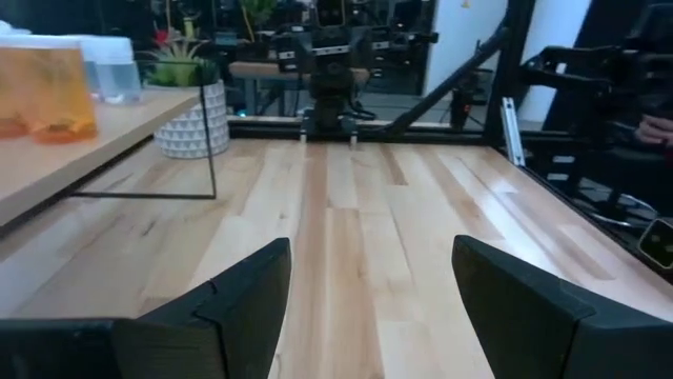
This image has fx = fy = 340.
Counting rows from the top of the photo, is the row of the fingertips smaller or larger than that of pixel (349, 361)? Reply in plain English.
The row number is smaller for the fingertips.

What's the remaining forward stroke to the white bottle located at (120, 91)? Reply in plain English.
The white bottle located at (120, 91): 25 cm.

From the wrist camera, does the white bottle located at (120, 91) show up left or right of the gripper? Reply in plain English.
My answer: left.

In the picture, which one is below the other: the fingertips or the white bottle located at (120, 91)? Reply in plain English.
The fingertips appear below the white bottle located at (120, 91) in the picture.

